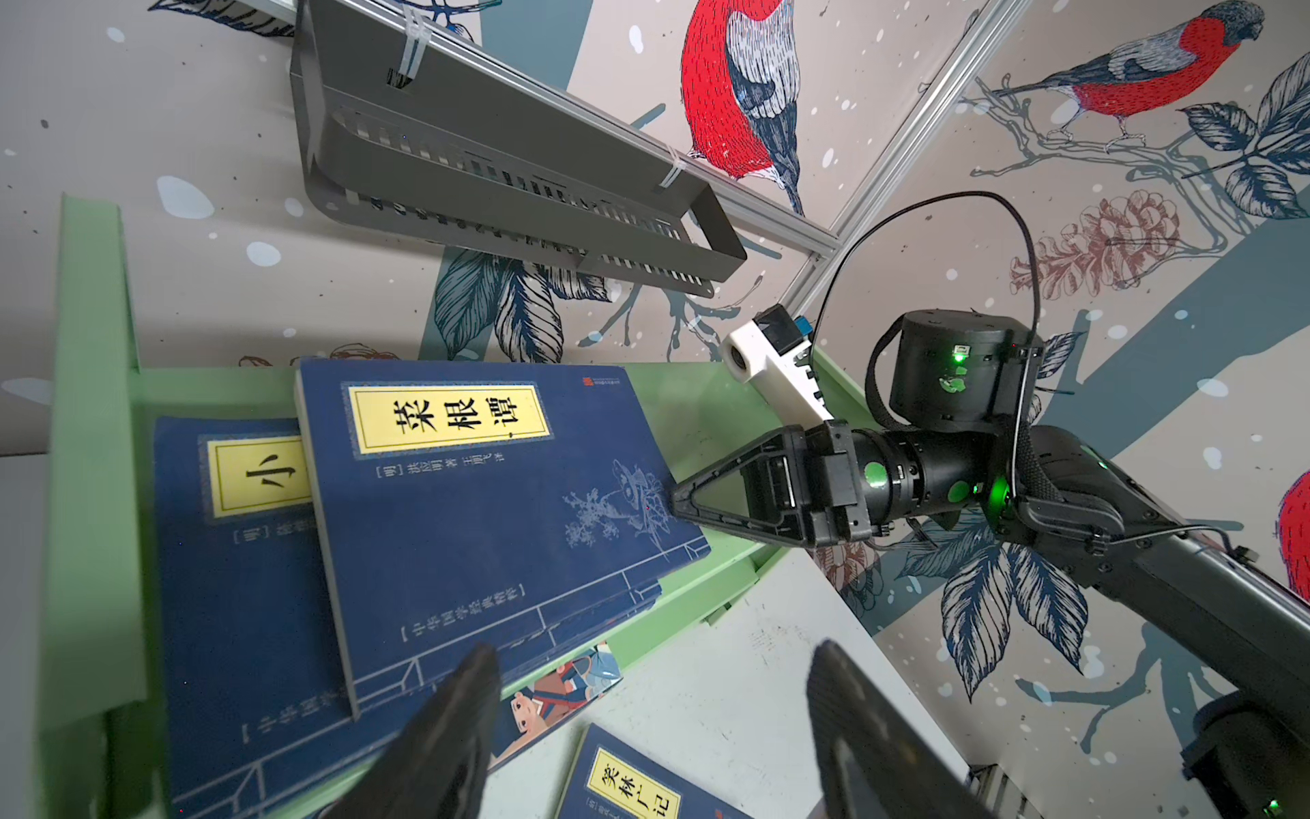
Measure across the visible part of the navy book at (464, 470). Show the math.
True size ≈ 13.5 cm
Edge pixels: (419, 362), (533, 634)
Size in the image = √((533 − 419)² + (634 − 362)²) = 295 px
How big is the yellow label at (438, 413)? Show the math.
True size ≈ 9.2 cm
Edge pixels: (354, 420), (539, 405)
Size in the image = √((539 − 354)² + (420 − 405)²) = 186 px
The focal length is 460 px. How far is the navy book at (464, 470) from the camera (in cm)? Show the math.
Distance from the camera = focal length × true size / size in the image = 460 × 13.5 / 295 = 21.1 cm
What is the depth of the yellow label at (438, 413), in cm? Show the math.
Distance from the camera = focal length × true size / size in the image = 460 × 9.2 / 186 = 22.8 cm
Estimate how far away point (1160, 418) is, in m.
0.566
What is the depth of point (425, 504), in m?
0.197
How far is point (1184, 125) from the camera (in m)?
0.546
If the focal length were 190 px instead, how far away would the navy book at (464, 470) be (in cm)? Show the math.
Distance from the camera = focal length × true size / size in the image = 190 × 13.5 / 295 = 8.7 cm
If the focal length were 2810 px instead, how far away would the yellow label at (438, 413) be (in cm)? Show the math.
Distance from the camera = focal length × true size / size in the image = 2810 × 9.2 / 186 = 139.0 cm
